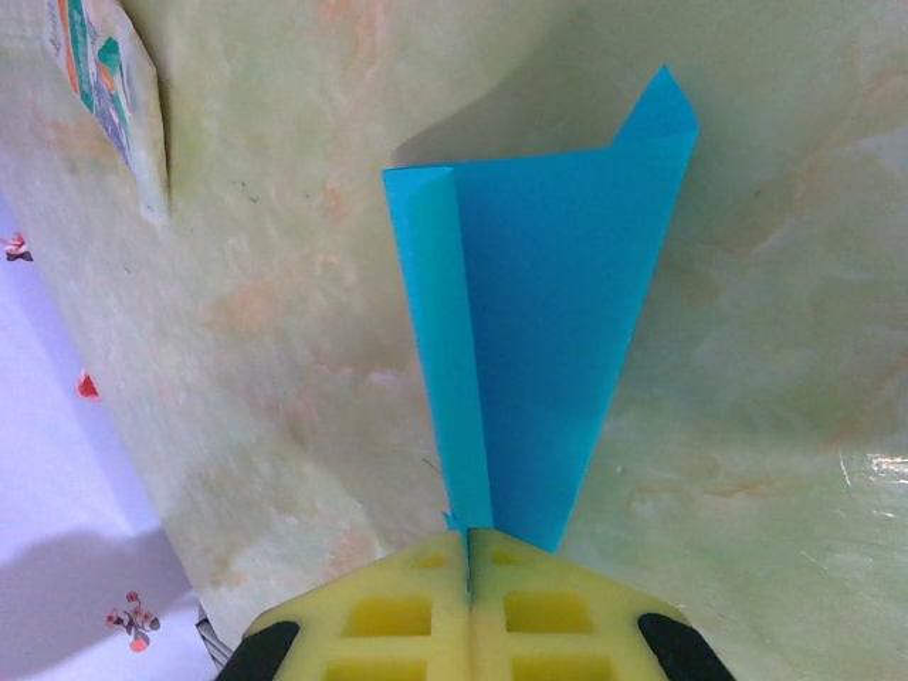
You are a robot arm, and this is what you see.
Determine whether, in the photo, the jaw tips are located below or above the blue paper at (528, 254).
below
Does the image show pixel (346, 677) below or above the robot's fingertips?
below
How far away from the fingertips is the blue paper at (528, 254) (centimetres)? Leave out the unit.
5.8
